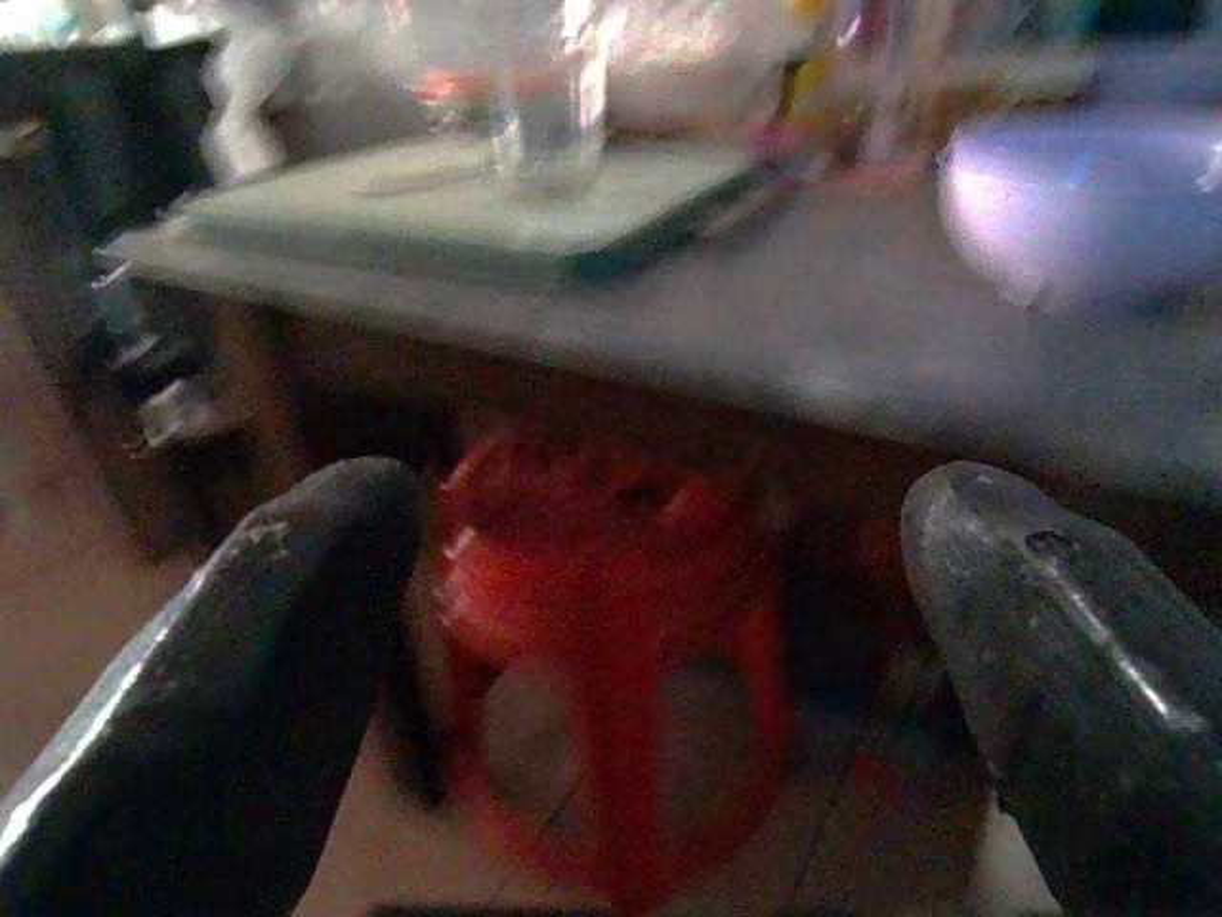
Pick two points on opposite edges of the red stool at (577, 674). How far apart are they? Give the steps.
Actual size ≈ 36.1 cm
Opposite edges: (454, 684), (779, 659)
Size in the image = √((779 − 454)² + (684 − 659)²) = 326 px
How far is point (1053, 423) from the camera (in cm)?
30.3
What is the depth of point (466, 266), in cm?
46.0
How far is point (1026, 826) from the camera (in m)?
0.074
